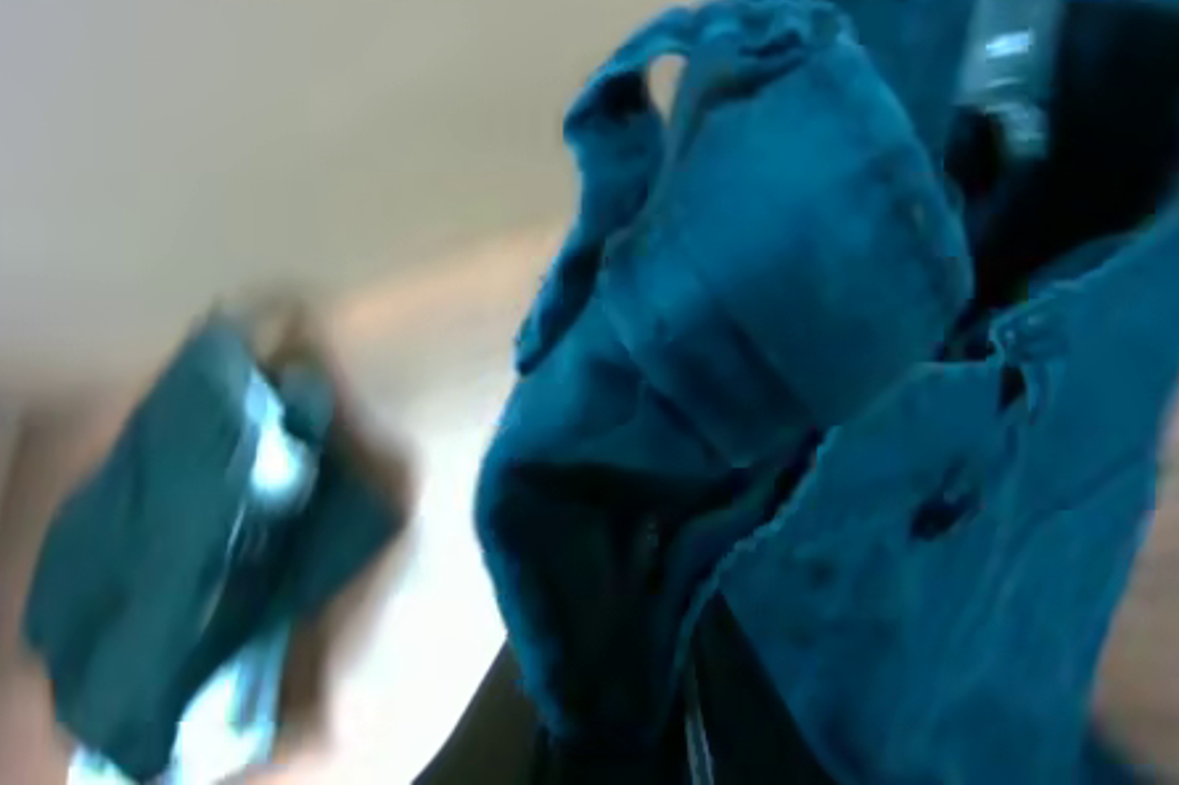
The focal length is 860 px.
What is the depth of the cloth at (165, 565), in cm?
58.2
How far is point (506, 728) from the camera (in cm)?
6.1
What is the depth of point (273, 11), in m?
0.396
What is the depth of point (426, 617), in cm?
55.0
